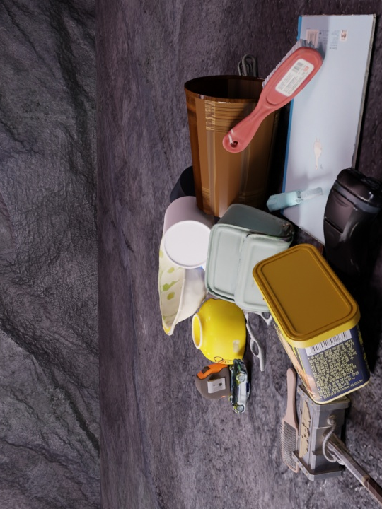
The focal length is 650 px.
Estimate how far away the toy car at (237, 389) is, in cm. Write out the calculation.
Opposite edges: (239, 359), (239, 413)
Physical size parallel to the image plane ≈ 8.5 cm
Size in the image = 413 - 359 = 54 px
Distance = focal length × physical size / size in the image = 650 × 8.5 / 54 = 102.3 cm
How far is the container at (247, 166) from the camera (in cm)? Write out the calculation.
Opposite edges: (204, 76), (218, 217)
Physical size parallel to the image plane ≈ 19.4 cm
Size in the image = √((218 - 204)² + (217 - 76)²) = 142 px
Distance = focal length × physical size / size in the image = 650 × 19.4 / 142 = 88.8 cm
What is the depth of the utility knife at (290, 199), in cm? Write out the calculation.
Opposite edges: (265, 204), (322, 192)
Physical size parallel to the image plane ≈ 7.2 cm
Size in the image = √((322 - 265)² + (204 - 192)²) = 58 px
Distance = focal length × physical size / size in the image = 650 × 7.2 / 58 = 80.7 cm
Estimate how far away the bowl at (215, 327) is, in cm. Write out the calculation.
Opposite edges: (219, 299), (219, 362)
Physical size parallel to the image plane ≈ 10.5 cm
Size in the image = 362 - 299 = 63 px
Distance = focal length × physical size / size in the image = 650 × 10.5 / 63 = 108.3 cm
